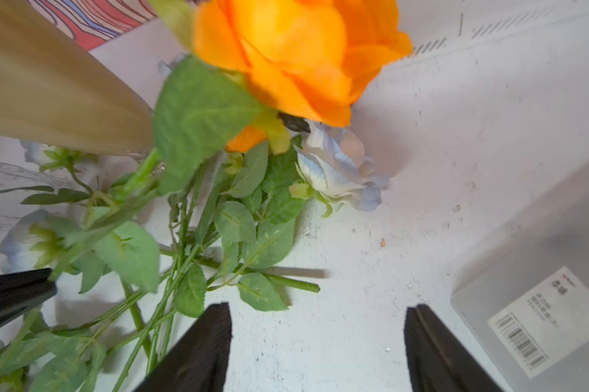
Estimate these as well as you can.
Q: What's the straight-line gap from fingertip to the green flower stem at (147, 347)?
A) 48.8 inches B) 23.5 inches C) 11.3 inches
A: C
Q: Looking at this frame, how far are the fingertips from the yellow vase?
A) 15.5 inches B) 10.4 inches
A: B
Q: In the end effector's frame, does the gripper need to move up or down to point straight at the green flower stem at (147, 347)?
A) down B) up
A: A
